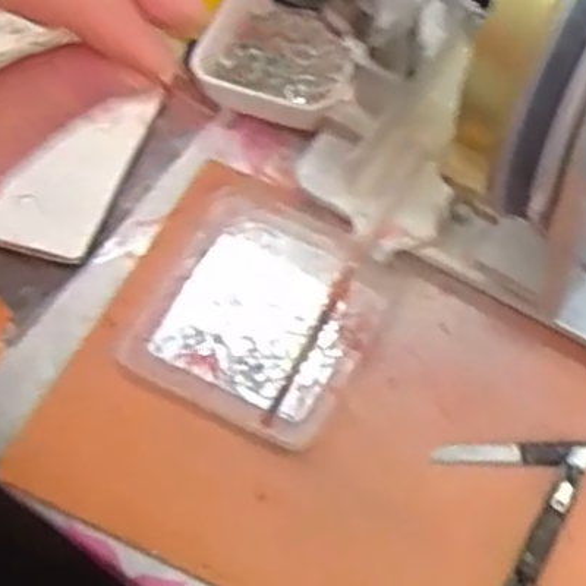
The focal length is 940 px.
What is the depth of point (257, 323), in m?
0.44
